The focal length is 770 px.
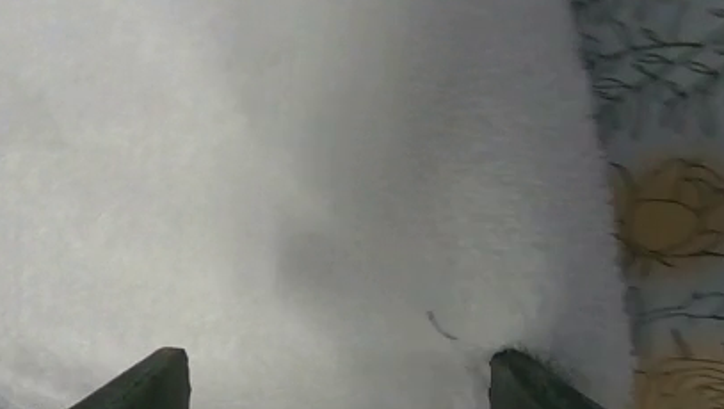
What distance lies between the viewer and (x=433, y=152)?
0.151 metres

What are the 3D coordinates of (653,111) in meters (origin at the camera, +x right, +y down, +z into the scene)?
(0.048, -0.015, 0.131)

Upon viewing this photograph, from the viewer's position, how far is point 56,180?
0.242 m

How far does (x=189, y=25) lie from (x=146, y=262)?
0.073 m

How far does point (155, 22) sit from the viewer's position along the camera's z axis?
188mm

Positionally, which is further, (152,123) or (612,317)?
(152,123)

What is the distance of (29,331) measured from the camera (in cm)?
29.3

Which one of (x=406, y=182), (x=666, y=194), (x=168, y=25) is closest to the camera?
(x=666, y=194)

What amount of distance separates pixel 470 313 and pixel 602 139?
0.044 meters

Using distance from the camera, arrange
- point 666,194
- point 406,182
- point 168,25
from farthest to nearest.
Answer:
point 168,25 → point 406,182 → point 666,194

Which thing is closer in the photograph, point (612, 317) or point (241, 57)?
point (612, 317)

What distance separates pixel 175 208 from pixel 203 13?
54 mm

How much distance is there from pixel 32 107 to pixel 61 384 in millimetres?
113

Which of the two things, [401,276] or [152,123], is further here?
[152,123]

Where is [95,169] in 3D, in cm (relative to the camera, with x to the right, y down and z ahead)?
(-7.8, -1.0, 22.4)

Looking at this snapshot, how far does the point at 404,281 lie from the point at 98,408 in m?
0.077

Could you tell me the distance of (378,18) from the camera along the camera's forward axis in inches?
5.87

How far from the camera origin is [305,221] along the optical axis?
0.176 metres

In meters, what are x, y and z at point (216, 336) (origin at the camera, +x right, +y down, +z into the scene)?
(-0.040, 0.036, 0.207)

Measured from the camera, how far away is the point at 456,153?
0.488ft

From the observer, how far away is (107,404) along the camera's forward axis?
0.108 meters

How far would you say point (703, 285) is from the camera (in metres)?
0.134

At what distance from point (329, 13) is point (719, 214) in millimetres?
81
